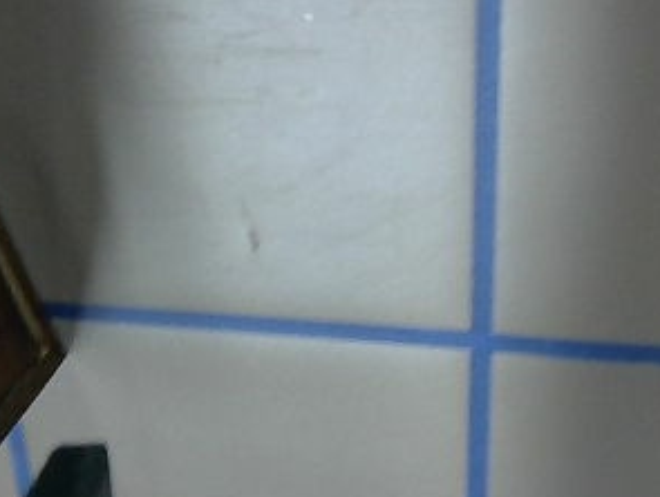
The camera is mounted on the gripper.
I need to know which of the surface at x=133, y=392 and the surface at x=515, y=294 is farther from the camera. surface at x=133, y=392
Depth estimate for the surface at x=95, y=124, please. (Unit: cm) 45.2
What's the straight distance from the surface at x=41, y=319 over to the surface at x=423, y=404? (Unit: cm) 18.4
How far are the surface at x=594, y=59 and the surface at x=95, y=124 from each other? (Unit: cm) 21.1
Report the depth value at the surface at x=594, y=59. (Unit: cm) 39.4
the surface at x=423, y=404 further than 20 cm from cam yes
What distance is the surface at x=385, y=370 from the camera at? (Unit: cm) 48.3
